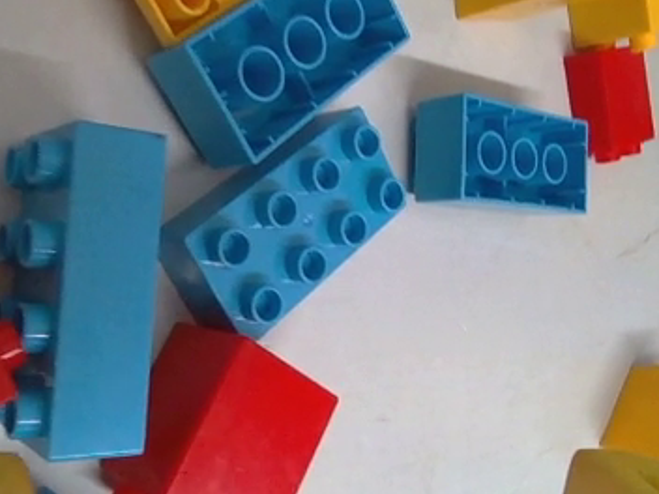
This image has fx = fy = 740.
1. Judging by the photo, is the red brick near column 227, row 433 more to the left or more to the right than the long blue brick near column 87, row 281?
Right.
2. In the image, should the red brick near column 227, row 433 move up or down to reach the long blue brick near column 87, row 281?
Up.
